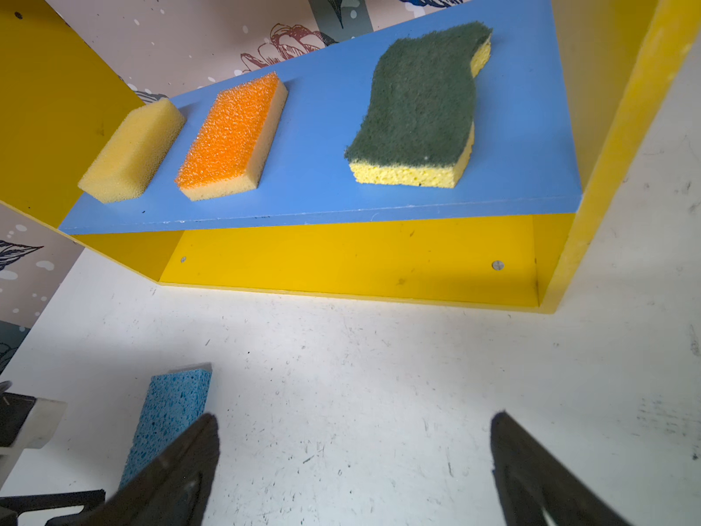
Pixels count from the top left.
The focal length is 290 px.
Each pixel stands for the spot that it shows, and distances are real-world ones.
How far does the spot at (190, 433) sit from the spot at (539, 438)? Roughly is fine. 24 centimeters.
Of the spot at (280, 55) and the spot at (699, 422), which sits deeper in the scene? The spot at (280, 55).
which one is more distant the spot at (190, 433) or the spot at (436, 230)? The spot at (436, 230).
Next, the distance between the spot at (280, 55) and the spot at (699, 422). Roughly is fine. 66 centimeters.
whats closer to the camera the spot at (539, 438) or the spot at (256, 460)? The spot at (539, 438).
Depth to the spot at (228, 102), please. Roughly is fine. 28 centimeters.
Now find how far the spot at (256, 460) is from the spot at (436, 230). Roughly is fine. 28 centimeters.
